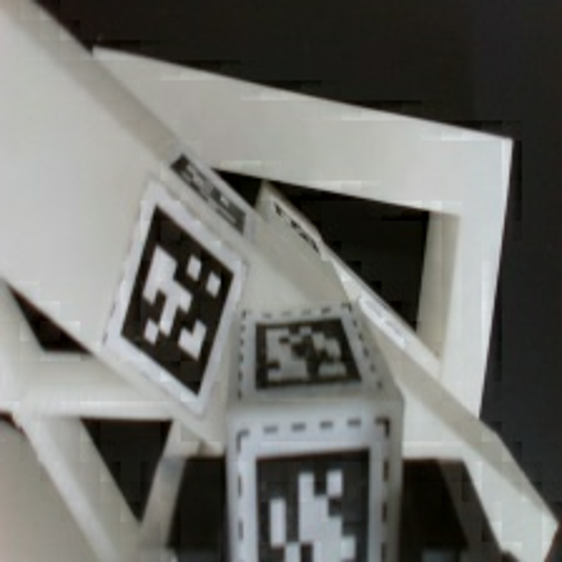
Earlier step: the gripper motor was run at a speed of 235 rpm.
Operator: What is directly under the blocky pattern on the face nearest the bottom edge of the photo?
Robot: A white block-shaped part is under it, with the pattern fixed to its face.
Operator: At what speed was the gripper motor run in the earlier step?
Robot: The gripper motor was run at 235 rpm.
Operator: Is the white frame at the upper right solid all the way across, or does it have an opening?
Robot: It has an opening, with dark background showing through.
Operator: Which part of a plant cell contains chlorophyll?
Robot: The chloroplast
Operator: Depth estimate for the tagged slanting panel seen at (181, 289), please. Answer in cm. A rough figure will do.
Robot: Its depth is about 10 centimetres.
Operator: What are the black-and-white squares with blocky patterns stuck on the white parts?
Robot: They are printed fiducial marker tags.
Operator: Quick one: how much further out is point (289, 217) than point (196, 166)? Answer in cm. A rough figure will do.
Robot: by 6 centimetres
